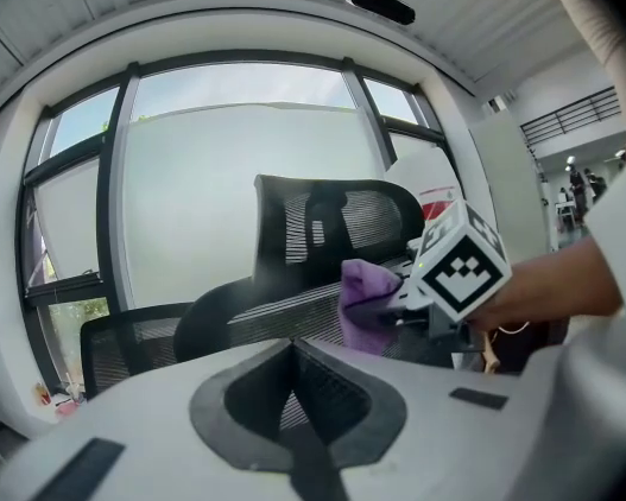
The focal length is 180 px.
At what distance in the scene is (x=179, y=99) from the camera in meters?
0.745

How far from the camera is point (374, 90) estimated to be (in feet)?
4.264

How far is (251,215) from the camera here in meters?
0.877

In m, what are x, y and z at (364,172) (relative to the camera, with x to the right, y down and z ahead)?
(0.351, -0.517, 1.136)

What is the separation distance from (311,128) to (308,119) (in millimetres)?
80

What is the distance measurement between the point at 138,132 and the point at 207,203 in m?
0.701

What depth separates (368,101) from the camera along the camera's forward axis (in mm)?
1096

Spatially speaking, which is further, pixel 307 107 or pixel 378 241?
pixel 307 107

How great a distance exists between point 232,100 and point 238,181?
611 mm

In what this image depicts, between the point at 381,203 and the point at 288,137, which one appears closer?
the point at 381,203

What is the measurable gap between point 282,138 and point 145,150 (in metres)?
0.823

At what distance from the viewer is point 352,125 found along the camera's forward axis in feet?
3.731

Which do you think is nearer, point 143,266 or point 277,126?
point 143,266

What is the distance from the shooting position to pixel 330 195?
32.0 cm

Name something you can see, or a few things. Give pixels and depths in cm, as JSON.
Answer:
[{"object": "cloth", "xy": [359, 281], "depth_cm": 23.1}]

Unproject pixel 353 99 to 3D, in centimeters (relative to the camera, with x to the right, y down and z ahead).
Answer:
(36.2, -120.6, 117.6)

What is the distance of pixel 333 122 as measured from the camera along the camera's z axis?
3.552 feet

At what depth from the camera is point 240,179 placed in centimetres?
86.3
